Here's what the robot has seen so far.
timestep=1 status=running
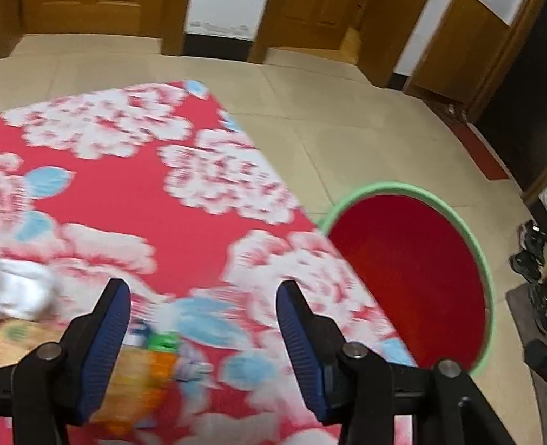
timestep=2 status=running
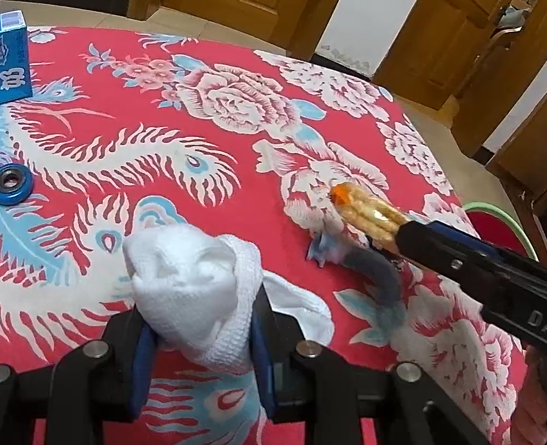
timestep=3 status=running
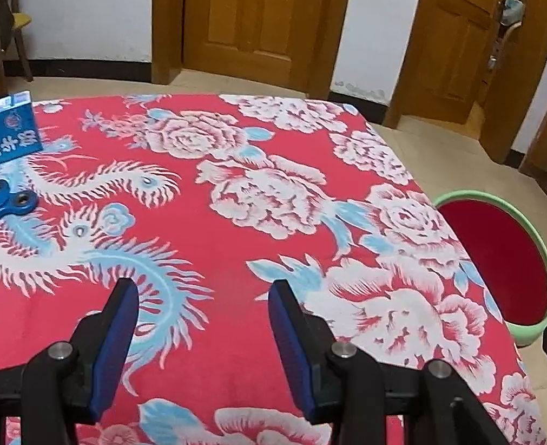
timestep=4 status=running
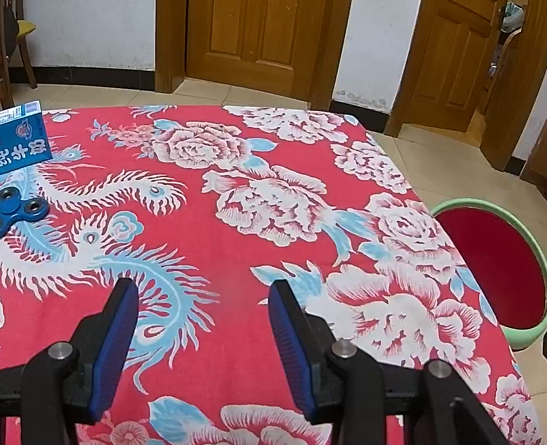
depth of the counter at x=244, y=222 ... 0.304m.
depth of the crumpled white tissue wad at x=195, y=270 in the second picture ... 0.090m.
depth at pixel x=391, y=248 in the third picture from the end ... 0.181m.
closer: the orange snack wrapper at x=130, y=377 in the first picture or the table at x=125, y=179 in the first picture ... The orange snack wrapper.
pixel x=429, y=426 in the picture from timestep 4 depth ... 0.061m.
